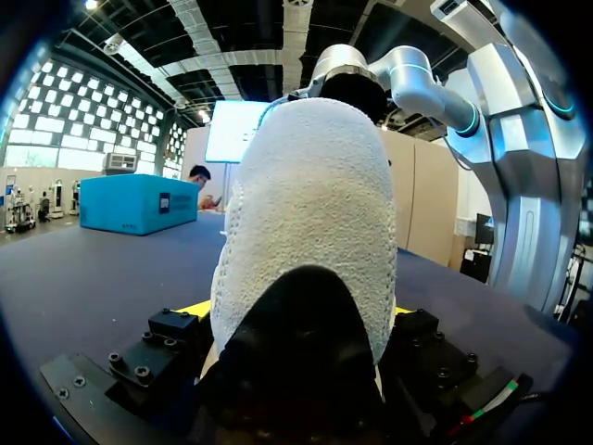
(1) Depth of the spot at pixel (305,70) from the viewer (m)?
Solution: 3.491
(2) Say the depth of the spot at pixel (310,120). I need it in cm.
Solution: 6.8
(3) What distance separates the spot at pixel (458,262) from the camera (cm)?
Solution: 198.5
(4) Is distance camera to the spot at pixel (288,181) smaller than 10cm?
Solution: Yes.
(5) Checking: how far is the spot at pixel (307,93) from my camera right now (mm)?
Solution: 224
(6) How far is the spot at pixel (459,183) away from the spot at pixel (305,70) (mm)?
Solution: 3959
